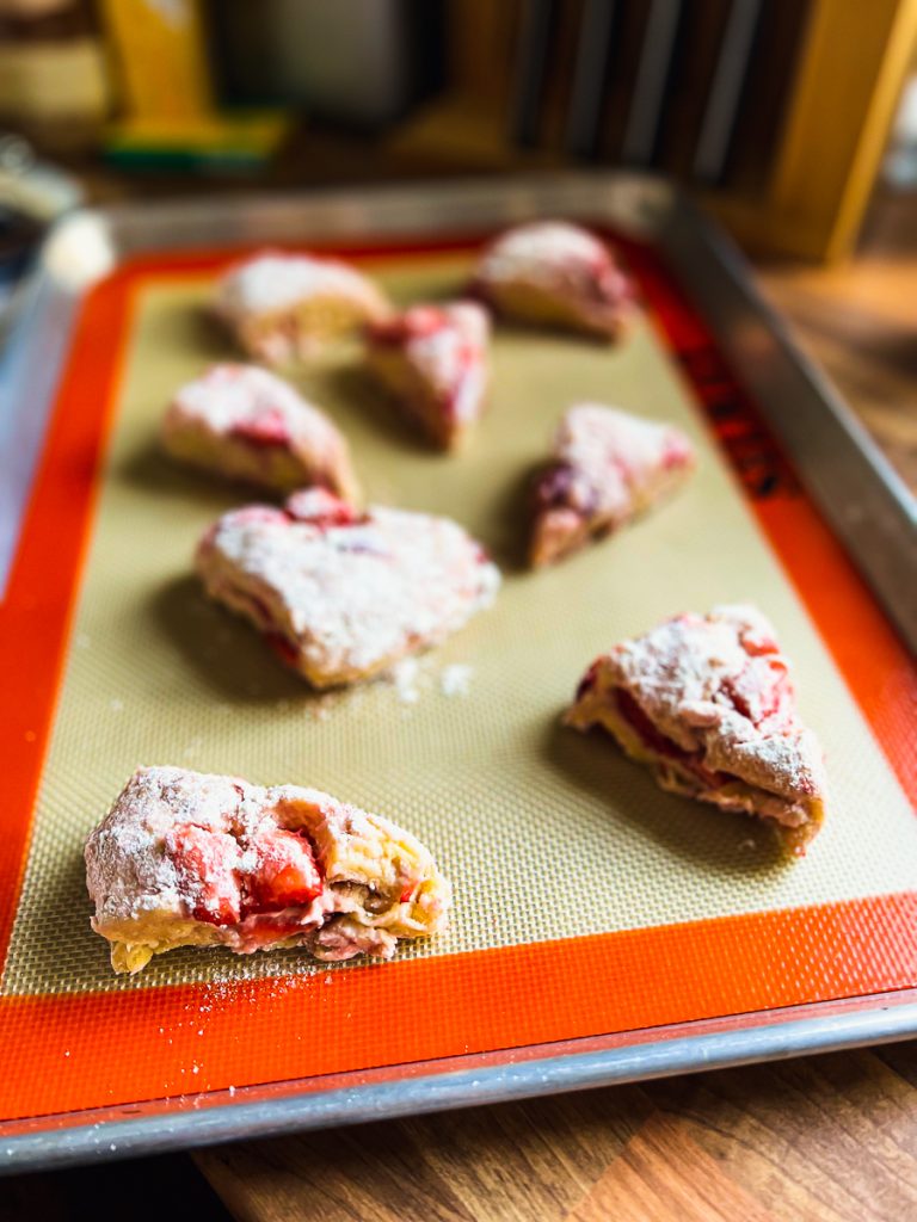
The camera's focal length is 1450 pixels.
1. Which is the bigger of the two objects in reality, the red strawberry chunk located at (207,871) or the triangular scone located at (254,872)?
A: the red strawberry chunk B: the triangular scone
B
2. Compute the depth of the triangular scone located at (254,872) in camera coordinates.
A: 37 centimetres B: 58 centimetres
A
